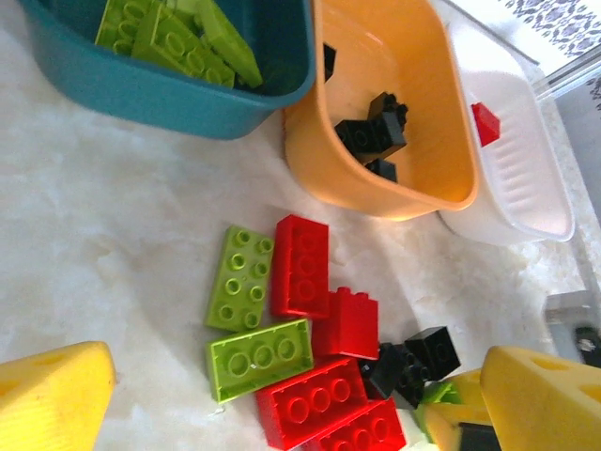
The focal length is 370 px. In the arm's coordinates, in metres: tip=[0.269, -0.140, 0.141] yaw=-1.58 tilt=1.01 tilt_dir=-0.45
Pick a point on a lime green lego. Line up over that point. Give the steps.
Lime green lego: at (247, 362)
Where the gripper would land: (158, 377)
Error right in the picture ≈ 0.043 m
Error up in the picture ≈ 0.009 m
Picture right, in the arm's axes = (cos(yaw), sin(yaw)) = (cos(-1.58), sin(-1.58)) = (-0.009, -1.000)
Picture up, in the arm's axes = (-sin(yaw), cos(yaw)) = (1.000, -0.009)
Move = error right · picture right + error up · picture up = 0.043 · (-0.009, -1.000) + 0.009 · (1.000, -0.009) = (0.009, -0.043) m
Goal = tip + move = (0.269, -0.140) + (0.009, -0.043) = (0.278, -0.183) m
Length of the move = √(0.009² + (-0.043)²) = 0.044 m
Already lined up (within 0.02 m)? 0.044 ≥ 0.02, so no
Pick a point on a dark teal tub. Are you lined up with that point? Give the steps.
Dark teal tub: at (132, 89)
Where the gripper would land: (158, 377)
Error right in the picture ≈ -0.046 m
Error up in the picture ≈ 0.134 m
Picture right, in the arm's axes = (cos(yaw), sin(yaw)) = (cos(-1.58), sin(-1.58)) = (-0.009, -1.000)
Picture up, in the arm's axes = (-sin(yaw), cos(yaw)) = (1.000, -0.009)
Move = error right · picture right + error up · picture up = -0.046 · (-0.009, -1.000) + 0.134 · (1.000, -0.009) = (0.134, 0.045) m
Goal = tip + move = (0.269, -0.140) + (0.134, 0.045) = (0.403, -0.095) m
Length of the move = √(0.134² + 0.045²) = 0.141 m
Lined up (within 0.02 m)? 0.141 ≥ 0.02, so no
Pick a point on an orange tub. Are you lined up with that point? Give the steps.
Orange tub: at (391, 44)
Where the gripper would land: (158, 377)
Error right in the picture ≈ 0.187 m
Error up in the picture ≈ 0.339 m
Picture right, in the arm's axes = (cos(yaw), sin(yaw)) = (cos(-1.58), sin(-1.58)) = (-0.009, -1.000)
Picture up, in the arm's axes = (-sin(yaw), cos(yaw)) = (1.000, -0.009)
Move = error right · picture right + error up · picture up = 0.187 · (-0.009, -1.000) + 0.339 · (1.000, -0.009) = (0.337, -0.190) m
Goal = tip + move = (0.269, -0.140) + (0.337, -0.190) = (0.606, -0.330) m
Length of the move = √(0.337² + (-0.190)²) = 0.387 m
Lined up (within 0.02 m)? 0.387 ≥ 0.02, so no
